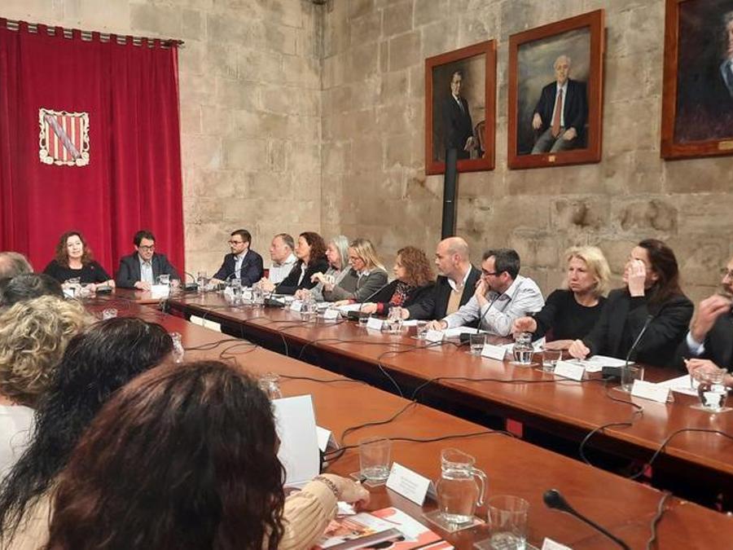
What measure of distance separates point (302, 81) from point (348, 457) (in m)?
6.92

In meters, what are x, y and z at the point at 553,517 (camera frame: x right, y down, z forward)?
(0.39, 0.51, 1.45)

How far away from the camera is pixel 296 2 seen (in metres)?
8.00

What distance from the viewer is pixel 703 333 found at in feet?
9.81

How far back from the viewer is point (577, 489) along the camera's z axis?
1.62 metres

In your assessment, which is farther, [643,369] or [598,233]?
[598,233]

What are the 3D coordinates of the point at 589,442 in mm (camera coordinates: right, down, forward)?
(689, 518, 2156)

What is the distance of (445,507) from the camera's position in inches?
57.8

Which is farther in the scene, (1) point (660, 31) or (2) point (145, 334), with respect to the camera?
(1) point (660, 31)

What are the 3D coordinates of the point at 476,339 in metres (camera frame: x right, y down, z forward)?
(0.51, 0.30, 3.21)

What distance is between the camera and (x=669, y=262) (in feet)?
11.3

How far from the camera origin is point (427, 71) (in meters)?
6.73

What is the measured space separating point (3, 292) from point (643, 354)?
2.76 metres

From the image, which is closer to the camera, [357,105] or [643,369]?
[643,369]

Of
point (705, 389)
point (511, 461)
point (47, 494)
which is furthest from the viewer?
point (705, 389)

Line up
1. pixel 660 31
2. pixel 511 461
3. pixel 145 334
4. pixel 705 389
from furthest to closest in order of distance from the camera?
pixel 660 31
pixel 705 389
pixel 511 461
pixel 145 334

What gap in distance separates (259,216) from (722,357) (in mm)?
5740

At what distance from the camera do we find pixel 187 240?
24.6 ft

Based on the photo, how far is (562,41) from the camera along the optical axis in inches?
217

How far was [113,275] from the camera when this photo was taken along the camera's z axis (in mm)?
7040

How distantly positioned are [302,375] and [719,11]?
3.72 meters

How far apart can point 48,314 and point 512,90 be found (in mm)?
4920

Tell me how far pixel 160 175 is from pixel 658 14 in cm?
488
